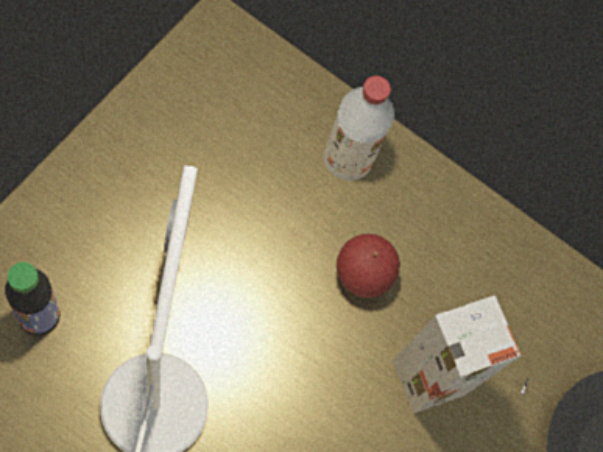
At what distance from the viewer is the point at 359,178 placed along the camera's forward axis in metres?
1.300

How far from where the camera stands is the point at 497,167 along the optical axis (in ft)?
6.756

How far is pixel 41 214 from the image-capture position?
122.6 centimetres

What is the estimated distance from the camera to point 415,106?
208.5cm

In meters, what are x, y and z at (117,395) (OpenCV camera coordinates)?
(-0.213, 0.196, 1.144)

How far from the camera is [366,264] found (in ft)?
3.880

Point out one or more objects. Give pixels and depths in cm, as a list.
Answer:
- bottle (359,130): 117.3 cm
- box (455,354): 101.5 cm

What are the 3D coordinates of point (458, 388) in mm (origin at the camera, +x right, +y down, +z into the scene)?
(178, 184, 1115)

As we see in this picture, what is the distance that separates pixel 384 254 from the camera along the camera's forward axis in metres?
1.190

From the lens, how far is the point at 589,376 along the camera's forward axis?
4.011ft

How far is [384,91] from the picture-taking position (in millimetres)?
1136
